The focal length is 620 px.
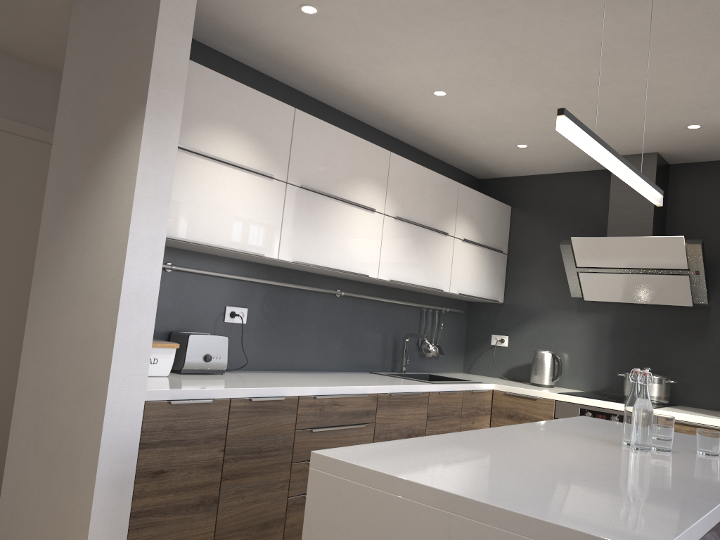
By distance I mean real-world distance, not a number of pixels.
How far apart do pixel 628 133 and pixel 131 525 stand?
3426 mm

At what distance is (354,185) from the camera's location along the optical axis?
360 cm

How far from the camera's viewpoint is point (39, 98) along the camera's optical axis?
3.71 metres

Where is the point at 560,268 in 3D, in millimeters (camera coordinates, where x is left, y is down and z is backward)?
(-1537, -13, -4775)

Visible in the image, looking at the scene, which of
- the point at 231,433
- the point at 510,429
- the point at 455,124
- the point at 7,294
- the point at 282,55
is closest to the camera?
the point at 510,429

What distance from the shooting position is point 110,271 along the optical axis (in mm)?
2283

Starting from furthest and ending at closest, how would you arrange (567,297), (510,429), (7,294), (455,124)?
1. (567,297)
2. (455,124)
3. (7,294)
4. (510,429)

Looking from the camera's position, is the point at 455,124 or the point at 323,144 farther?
the point at 455,124

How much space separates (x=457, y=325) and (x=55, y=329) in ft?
10.9

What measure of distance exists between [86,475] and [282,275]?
1.66m

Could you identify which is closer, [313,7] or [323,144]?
[313,7]

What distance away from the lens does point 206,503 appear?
2.52 metres

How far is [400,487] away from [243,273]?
7.25 feet

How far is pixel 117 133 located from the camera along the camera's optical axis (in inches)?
93.9

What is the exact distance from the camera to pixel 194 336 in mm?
2961

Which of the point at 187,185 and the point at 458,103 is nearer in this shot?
the point at 187,185

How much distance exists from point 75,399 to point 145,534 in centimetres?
57

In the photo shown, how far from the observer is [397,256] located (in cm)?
393

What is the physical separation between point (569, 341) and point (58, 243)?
3551 millimetres

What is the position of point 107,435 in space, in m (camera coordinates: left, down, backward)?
(0.89, 0.58, -2.19)

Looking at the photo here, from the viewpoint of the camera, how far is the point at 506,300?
16.5ft

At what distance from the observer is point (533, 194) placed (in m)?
5.00

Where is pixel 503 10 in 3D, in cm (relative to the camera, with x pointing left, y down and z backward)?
(-58, -106, -254)
